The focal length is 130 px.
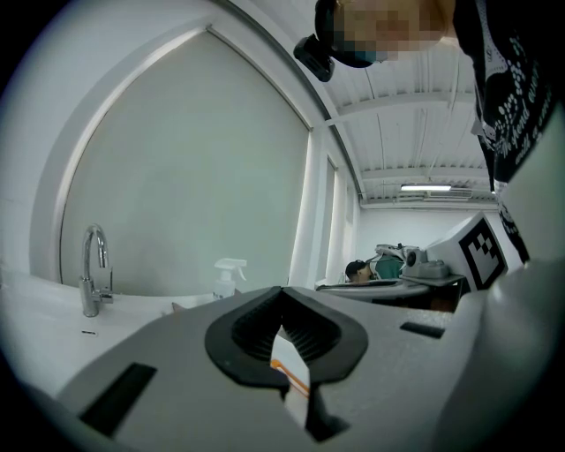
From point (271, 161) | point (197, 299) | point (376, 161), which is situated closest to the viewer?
point (197, 299)

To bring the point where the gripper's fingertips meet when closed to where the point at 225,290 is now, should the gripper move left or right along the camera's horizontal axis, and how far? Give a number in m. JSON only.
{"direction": "left", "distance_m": 0.165}

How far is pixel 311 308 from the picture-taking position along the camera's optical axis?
6.4cm

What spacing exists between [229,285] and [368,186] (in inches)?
154.20

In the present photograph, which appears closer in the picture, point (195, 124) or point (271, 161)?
point (195, 124)

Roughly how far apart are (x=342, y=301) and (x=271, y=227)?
1007 millimetres

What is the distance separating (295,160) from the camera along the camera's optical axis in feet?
4.203

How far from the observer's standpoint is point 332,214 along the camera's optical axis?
7.158 ft

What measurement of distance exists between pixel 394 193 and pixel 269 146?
13.110ft

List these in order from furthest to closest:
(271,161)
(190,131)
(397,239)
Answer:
1. (397,239)
2. (271,161)
3. (190,131)

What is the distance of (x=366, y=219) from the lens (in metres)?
3.652

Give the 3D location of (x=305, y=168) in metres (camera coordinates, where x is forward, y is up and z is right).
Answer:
(1.444, 0.647, 0.266)

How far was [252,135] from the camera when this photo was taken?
84.7 centimetres

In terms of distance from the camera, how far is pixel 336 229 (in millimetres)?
2122

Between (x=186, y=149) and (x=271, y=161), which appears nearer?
(x=186, y=149)

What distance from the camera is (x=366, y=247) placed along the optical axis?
11.485ft

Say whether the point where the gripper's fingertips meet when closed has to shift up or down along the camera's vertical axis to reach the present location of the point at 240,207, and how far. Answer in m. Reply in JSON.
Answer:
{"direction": "up", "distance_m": 0.161}

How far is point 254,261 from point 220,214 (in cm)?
42.4

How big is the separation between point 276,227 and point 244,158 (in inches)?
23.09

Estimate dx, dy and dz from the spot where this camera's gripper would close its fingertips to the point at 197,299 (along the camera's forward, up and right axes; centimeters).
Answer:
(31.6, -23.8, -33.8)

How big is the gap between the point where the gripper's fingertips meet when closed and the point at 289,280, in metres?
1.291

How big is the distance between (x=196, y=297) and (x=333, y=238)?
2058mm

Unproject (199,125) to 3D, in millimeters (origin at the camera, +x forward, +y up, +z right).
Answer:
(555, 538, -453)

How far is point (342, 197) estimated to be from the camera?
2168mm

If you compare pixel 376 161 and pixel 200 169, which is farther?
pixel 376 161

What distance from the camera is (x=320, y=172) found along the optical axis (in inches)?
52.99

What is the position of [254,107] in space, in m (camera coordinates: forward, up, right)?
(0.830, 0.917, -0.217)
